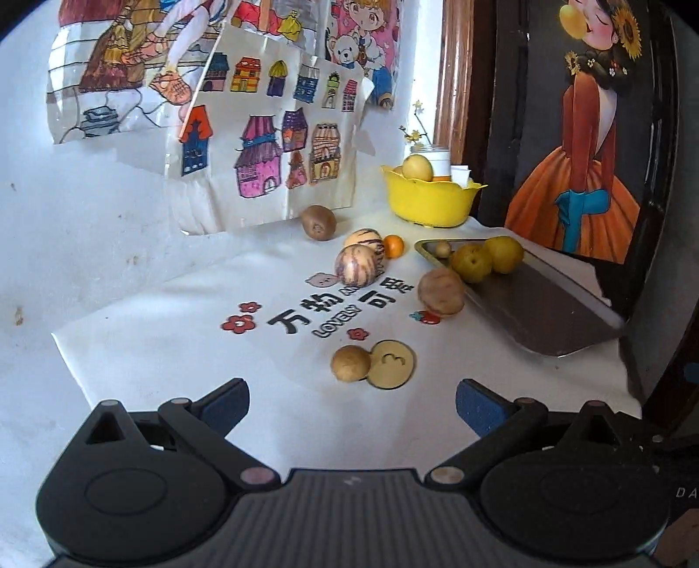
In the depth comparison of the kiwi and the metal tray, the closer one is the metal tray.
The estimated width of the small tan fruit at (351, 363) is 2.8 cm.
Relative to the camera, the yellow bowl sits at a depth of 55.8 cm.
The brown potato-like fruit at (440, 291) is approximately 4.4 cm in width.
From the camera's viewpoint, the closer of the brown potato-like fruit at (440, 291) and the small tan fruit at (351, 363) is the small tan fruit.
